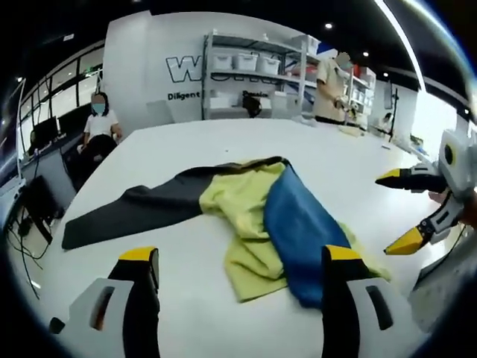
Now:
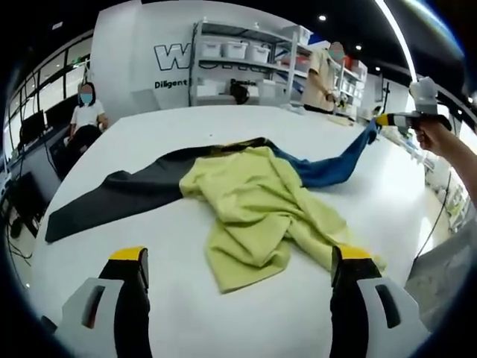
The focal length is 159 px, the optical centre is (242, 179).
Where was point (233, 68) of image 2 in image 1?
[245, 80]
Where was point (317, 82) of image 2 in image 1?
[325, 92]
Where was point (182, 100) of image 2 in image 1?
[195, 112]
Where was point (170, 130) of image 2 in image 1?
[186, 144]
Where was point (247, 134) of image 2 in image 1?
[262, 151]
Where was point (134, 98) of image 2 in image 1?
[148, 109]
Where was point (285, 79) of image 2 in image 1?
[296, 90]
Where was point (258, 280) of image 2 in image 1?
[273, 291]
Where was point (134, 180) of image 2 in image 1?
[153, 195]
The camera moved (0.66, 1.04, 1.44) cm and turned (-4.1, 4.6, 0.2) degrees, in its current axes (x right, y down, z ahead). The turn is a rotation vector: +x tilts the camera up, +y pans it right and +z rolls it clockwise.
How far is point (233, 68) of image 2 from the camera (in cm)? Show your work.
In image 1: (245, 80)
Lens distortion: too large to triangulate
Estimated depth ≈ 222.0 cm
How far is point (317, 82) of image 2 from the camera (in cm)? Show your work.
In image 1: (325, 92)
Lens distortion: too large to triangulate
Estimated depth ≈ 116.7 cm
